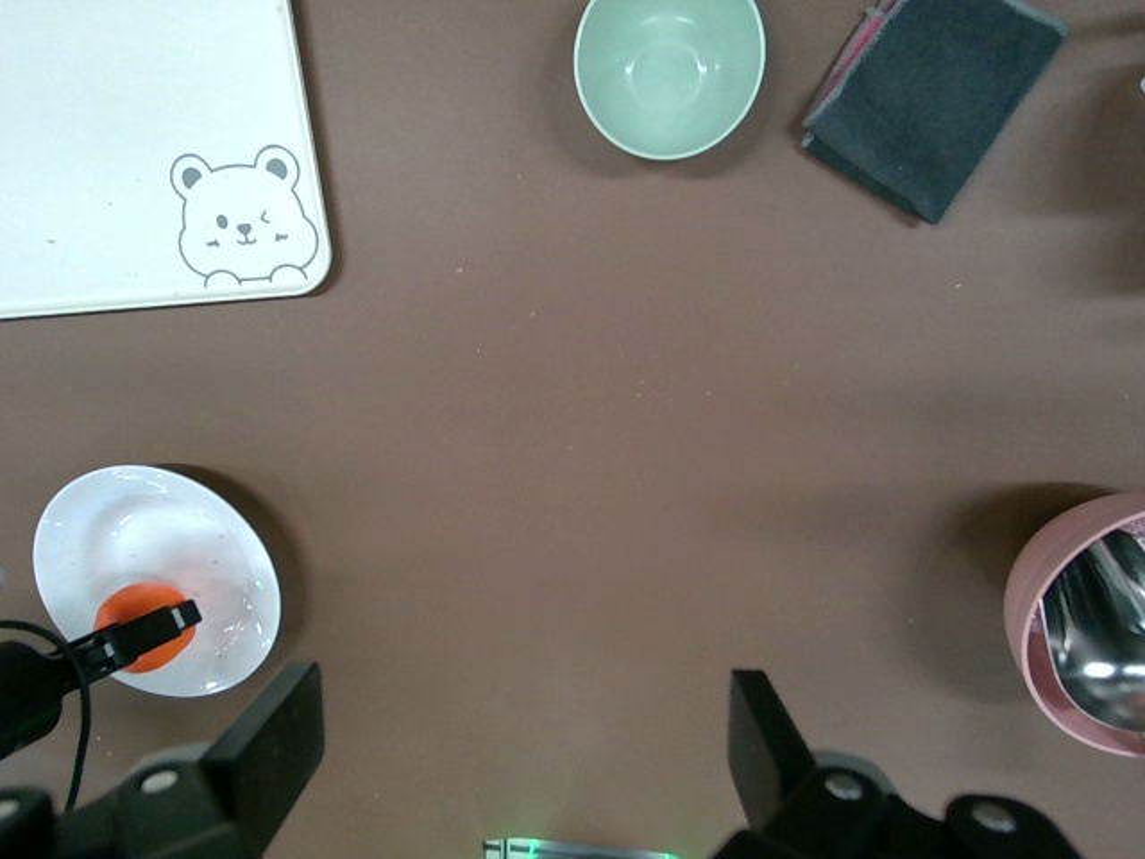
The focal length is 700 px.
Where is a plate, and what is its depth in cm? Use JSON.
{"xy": [126, 527], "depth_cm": 61.7}
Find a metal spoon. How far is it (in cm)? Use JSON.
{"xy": [1095, 603], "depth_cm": 50.3}
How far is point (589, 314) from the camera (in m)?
0.537
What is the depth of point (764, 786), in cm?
12.2
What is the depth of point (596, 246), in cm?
52.3
